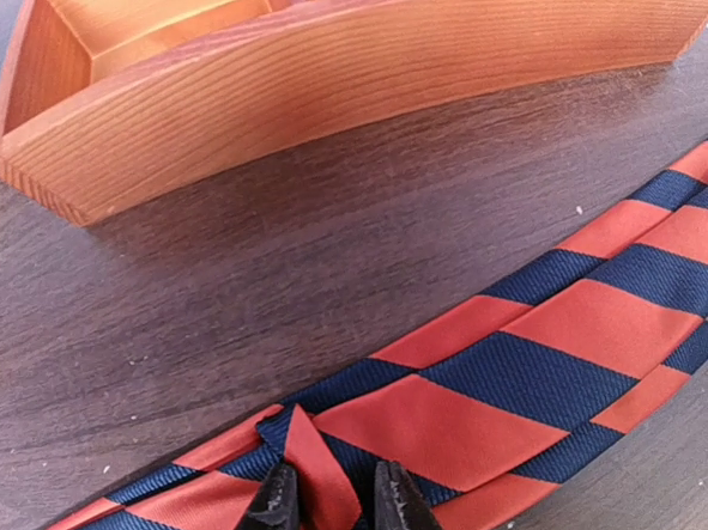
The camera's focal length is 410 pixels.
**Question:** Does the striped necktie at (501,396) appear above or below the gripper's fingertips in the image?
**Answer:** Above.

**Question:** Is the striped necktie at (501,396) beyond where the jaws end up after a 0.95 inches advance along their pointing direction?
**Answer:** No.

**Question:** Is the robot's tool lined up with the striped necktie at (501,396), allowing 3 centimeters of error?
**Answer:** No.

